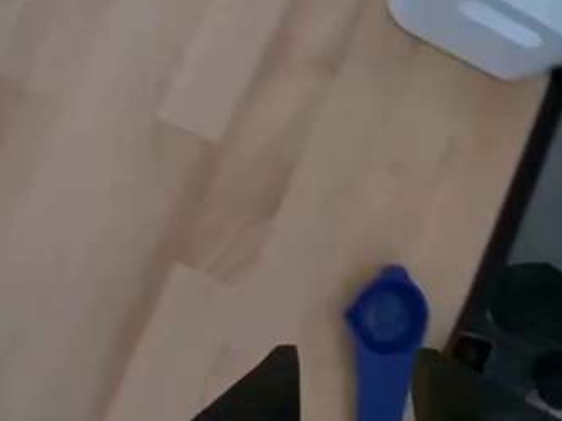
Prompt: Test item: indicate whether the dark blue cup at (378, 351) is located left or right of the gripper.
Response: right

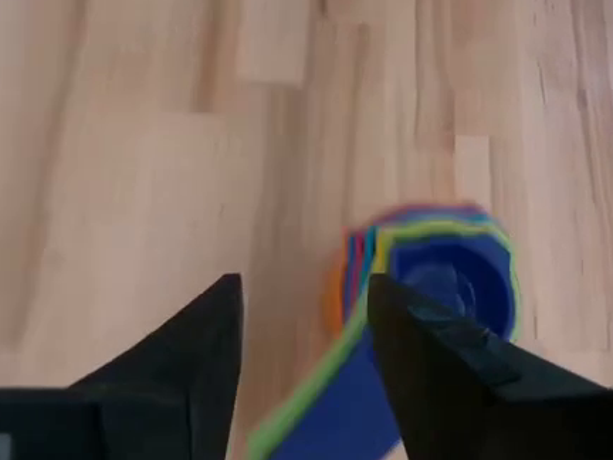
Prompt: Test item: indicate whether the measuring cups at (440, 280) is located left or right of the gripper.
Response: right

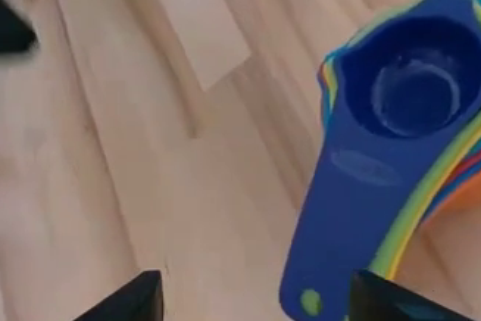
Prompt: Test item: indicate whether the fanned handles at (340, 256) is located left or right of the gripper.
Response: right

